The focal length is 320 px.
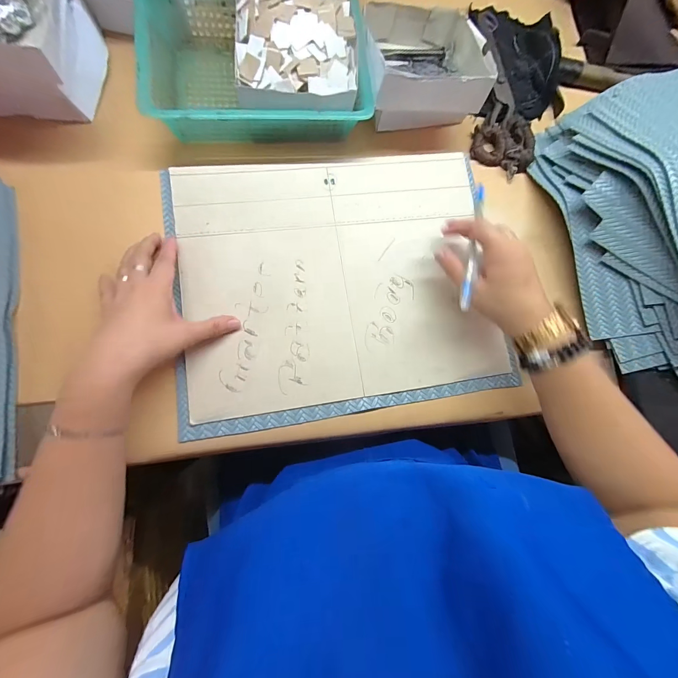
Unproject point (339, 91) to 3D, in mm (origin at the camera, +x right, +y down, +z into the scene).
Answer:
(0, -267, 340)

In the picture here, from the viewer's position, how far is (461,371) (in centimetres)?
37.2

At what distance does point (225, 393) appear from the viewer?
13.14 inches

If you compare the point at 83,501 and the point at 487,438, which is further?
the point at 487,438

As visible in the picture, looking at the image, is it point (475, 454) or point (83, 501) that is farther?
point (475, 454)

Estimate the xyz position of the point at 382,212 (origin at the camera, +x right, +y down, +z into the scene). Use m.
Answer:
(0.055, -0.160, 0.397)

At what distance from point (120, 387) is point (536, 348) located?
38.0cm

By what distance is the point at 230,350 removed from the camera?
0.343 m

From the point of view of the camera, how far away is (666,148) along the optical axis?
33.8 cm

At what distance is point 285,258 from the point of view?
0.371 meters

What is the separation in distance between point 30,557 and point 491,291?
429mm

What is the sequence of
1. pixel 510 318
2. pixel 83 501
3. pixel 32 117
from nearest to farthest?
pixel 83 501 → pixel 510 318 → pixel 32 117

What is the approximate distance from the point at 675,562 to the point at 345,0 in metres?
0.559

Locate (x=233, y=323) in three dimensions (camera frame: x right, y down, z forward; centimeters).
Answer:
(-11.5, -1.7, 34.2)

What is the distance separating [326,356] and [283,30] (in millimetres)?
348

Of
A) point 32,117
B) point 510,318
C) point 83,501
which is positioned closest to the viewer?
point 83,501

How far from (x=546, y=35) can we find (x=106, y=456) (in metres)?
0.733

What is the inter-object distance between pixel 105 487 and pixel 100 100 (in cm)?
42.7

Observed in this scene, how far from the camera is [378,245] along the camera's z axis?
387 mm

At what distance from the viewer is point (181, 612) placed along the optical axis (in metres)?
0.186

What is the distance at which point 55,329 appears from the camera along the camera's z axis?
0.327 meters

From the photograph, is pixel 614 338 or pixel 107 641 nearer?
pixel 107 641

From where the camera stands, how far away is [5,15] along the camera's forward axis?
0.904 ft
